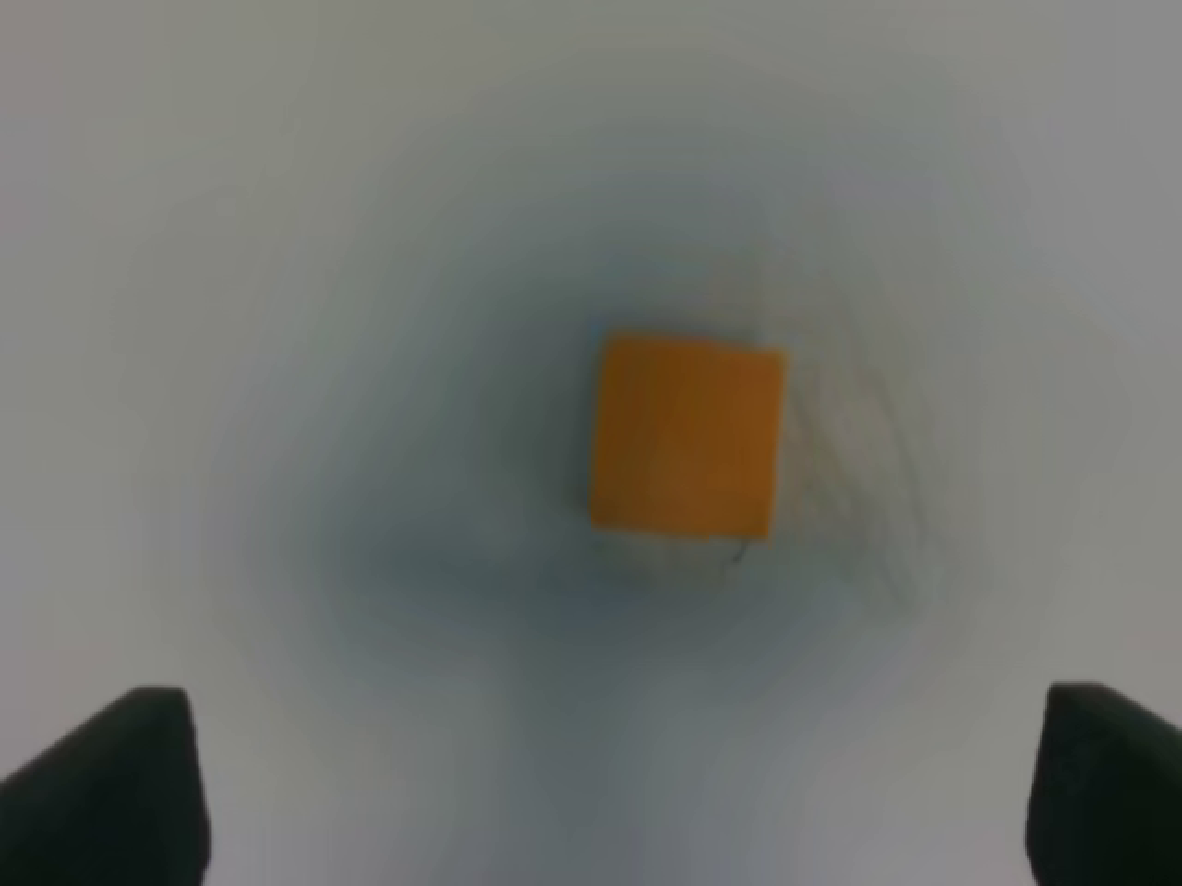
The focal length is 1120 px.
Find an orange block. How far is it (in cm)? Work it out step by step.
Location: (687, 425)
Edges: (678, 535), (697, 340)
Apparent size = sqrt((697 - 678)^2 + (535 - 340)^2) = 196 px
Physical size: about 4.1 cm
Distance from the camera = focal length * physical size / apparent size = 1120 * 4.1 / 196 = 23.4 cm
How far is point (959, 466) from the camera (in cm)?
27.3
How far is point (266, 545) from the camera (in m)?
0.272
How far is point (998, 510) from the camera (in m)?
0.273
